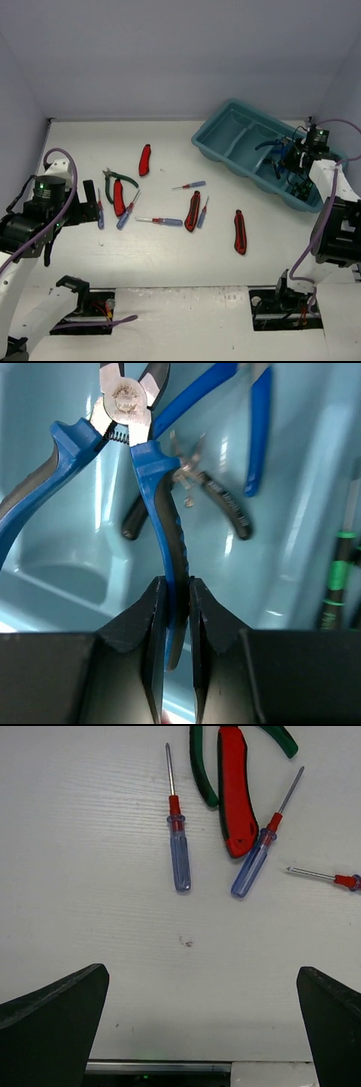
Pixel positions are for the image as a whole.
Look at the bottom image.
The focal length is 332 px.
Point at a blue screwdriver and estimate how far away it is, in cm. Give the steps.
Pixel: (175, 836)
Edge pixels: (169, 744), (183, 892)
Span in pixels = sqrt((183 - 169)^2 + (892 - 744)^2) = 149 px
Actual span: about 16.0 cm
Depth = focal length * actual span / span in pixels = 332 * 16.0 / 149 = 35.7 cm
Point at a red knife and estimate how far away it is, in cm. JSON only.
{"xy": [233, 790], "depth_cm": 35.1}
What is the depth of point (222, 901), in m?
0.375
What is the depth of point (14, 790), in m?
0.342
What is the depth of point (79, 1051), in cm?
12.1
